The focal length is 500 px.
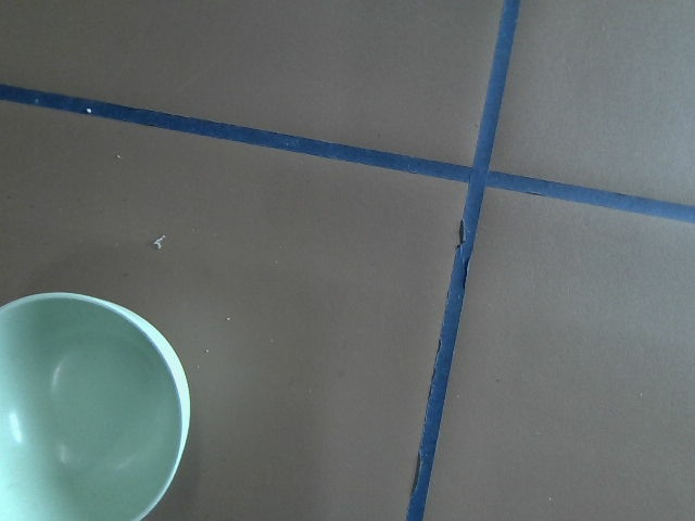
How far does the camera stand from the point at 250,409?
1.040ft

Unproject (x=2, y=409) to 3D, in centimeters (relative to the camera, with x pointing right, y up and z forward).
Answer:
(-20.2, -8.8, 29.2)

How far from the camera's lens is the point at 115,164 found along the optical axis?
318 millimetres

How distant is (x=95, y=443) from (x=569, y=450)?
0.29m

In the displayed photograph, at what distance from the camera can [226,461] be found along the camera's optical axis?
0.32 meters

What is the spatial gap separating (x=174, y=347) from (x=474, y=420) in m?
0.19

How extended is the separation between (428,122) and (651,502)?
27.4 centimetres

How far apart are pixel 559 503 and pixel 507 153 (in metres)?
0.22

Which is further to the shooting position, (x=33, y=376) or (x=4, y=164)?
(x=4, y=164)

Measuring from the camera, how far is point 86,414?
30.6 centimetres

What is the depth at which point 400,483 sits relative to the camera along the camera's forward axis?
0.32m

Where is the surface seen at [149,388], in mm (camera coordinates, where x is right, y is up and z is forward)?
(-122, -79, 307)

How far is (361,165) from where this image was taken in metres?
0.31

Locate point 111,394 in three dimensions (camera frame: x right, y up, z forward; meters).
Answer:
(-0.145, -0.083, 0.307)

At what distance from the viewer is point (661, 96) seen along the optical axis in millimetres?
309

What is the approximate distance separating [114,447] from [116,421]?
0.051 feet

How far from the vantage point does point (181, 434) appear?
0.881ft

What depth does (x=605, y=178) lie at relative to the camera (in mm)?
311

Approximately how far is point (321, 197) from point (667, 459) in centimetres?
27.0
